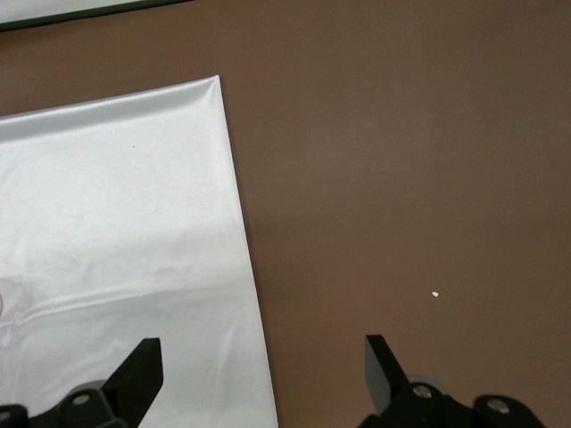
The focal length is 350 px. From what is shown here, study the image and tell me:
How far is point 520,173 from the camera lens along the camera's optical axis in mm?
552

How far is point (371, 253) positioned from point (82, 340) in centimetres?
51.5

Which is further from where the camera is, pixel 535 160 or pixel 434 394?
pixel 535 160

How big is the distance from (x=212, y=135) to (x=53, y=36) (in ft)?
1.003

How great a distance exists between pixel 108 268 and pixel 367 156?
46.9 cm

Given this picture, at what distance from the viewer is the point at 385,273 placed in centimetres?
57.0

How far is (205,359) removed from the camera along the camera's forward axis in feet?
1.926

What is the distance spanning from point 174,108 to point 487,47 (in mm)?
506

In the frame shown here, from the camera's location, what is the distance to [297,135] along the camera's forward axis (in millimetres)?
557

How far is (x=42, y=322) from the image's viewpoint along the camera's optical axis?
0.588m

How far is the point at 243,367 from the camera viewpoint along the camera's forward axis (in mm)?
586

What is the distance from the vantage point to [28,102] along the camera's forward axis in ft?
1.849

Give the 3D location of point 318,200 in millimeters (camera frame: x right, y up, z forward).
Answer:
(49, 25, 564)

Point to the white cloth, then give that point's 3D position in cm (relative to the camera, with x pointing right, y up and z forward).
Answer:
[116,223], at (-28.6, -1.3, 57.3)

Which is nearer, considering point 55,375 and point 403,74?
point 403,74

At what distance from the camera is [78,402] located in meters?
0.100

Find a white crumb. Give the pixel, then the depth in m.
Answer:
[434,294], 0.571 m

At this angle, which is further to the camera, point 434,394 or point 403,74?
point 403,74

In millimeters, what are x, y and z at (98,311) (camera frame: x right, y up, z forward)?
(-323, -165, 585)
